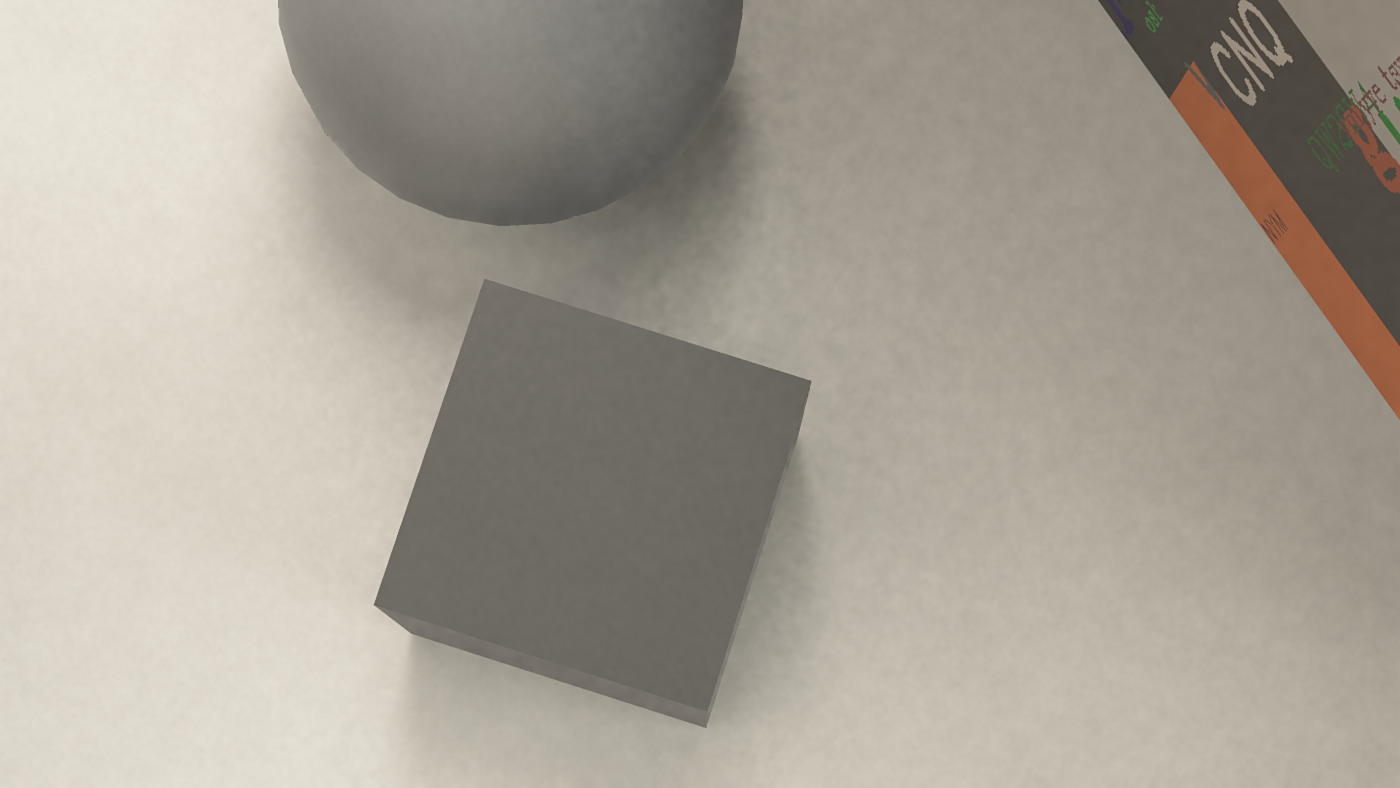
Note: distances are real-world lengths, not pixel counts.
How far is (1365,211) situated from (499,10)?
4.09 inches

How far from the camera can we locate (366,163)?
0.313 m

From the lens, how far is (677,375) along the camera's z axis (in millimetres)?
301

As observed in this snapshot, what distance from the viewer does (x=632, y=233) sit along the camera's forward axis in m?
0.345

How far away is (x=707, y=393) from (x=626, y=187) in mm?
31

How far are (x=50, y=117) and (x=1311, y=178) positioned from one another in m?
0.163

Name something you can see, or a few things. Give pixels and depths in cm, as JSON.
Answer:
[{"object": "block", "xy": [593, 502], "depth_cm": 29.8}]

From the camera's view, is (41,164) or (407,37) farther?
(41,164)

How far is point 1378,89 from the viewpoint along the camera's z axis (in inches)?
11.16

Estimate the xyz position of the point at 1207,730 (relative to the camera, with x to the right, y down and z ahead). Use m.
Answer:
(0.065, 0.043, 0.333)

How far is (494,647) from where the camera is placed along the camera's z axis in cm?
30.4

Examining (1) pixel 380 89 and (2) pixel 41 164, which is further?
(2) pixel 41 164

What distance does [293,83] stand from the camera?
0.348 meters

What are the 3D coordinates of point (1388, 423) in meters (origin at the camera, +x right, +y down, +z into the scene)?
(0.090, 0.004, 0.340)

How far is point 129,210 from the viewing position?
1.132 ft

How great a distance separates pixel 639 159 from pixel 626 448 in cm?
3.6

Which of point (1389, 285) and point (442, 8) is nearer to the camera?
point (442, 8)

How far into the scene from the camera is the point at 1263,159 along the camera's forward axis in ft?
1.077
